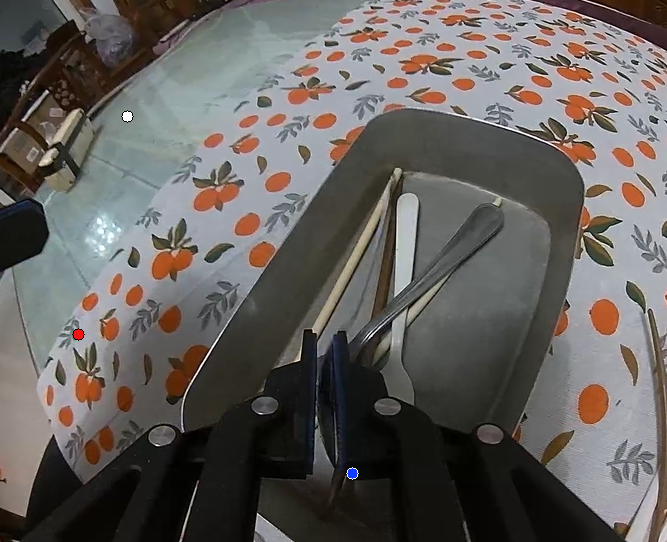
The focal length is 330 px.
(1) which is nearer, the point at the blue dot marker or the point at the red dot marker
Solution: The point at the blue dot marker.
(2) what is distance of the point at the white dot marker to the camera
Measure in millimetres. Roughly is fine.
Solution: Around 464 millimeters.
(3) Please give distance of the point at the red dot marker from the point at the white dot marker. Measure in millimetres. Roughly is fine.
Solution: Around 431 millimeters.
